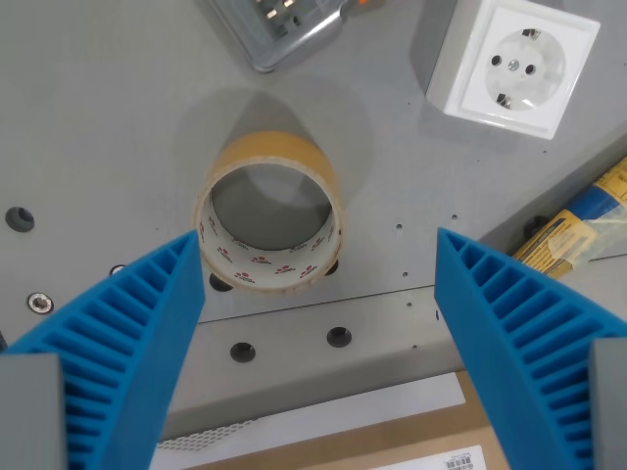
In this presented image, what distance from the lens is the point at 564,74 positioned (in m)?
0.299

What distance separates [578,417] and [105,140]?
1.068 ft

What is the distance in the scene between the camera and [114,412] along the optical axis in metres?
0.094

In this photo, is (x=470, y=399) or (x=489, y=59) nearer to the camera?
(x=489, y=59)

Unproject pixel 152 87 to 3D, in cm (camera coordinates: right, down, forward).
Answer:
(-9.5, -8.9, 34.5)

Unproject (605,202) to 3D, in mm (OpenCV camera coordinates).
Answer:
(172, -23, 355)

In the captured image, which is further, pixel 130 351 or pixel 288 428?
pixel 288 428

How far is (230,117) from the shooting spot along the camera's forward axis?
35.4 centimetres

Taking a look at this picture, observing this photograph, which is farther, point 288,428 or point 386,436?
point 288,428

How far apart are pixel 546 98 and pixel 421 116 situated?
7.5cm

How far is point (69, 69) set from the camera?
0.340 meters

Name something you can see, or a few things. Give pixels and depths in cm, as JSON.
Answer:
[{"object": "white socket", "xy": [512, 66], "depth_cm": 31.3}, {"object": "grey table", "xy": [98, 127], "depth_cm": 35.5}]

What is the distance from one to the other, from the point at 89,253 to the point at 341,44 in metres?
0.210

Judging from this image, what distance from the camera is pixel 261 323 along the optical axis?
420mm

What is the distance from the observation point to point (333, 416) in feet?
1.418

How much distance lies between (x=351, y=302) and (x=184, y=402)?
0.499 ft

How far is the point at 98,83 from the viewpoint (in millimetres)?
344

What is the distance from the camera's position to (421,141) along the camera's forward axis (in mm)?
363
